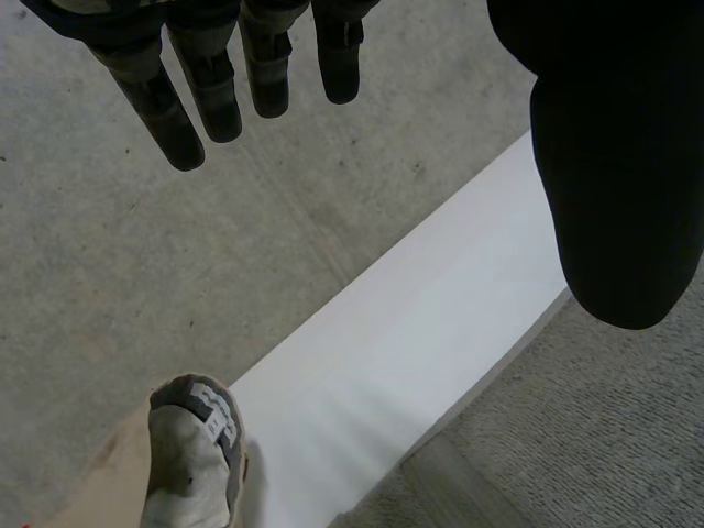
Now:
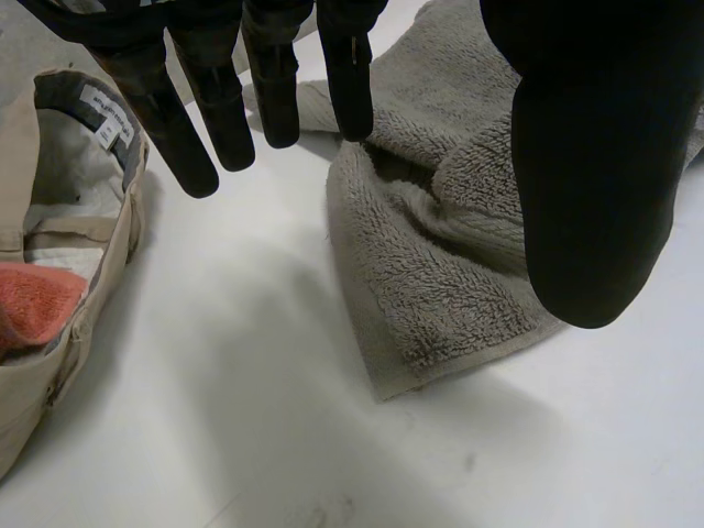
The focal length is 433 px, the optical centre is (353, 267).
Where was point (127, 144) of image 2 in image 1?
[231, 442]
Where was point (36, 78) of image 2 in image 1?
[152, 396]
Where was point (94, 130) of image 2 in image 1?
[203, 420]
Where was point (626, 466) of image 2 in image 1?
out of view
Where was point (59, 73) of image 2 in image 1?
[173, 381]
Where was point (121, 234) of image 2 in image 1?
out of view
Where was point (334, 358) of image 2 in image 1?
out of view
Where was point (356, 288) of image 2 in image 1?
out of view
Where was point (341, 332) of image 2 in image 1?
out of view
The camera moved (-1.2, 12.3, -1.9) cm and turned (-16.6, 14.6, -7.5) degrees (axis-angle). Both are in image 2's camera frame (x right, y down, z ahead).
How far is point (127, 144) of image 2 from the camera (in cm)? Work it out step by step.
In image 1: (231, 442)
Lens distortion: small
With the camera's turn undone = (231, 442) rotated by (16.6, -14.6, 7.5) degrees = (98, 294)
Shift in y = 294 - 144 = 150 px
Pixels from centre = 294 - 267 = 27 px
Depth = (focal length · move down - pixels from centre · move ahead) / shift = (433 · 12.3 - 27 · (-1.9)) / 150 = (5325.9 - (-51.3)) / 150 = 5377.2 / 150 = 35.8 cm
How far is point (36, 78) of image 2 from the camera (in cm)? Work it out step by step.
In image 1: (152, 396)
Lens distortion: small
With the camera's turn undone = (152, 396) rotated by (16.6, -14.6, 7.5) degrees = (-2, 239)
Shift in y = 239 - 78 = 161 px
Pixels from centre = 239 - 267 = -28 px
Depth = (focal length · move down - pixels from centre · move ahead) / shift = (433 · 12.3 - (-28) · (-1.9)) / 161 = (5325.9 - 53.2) / 161 = 5272.7 / 161 = 32.7 cm
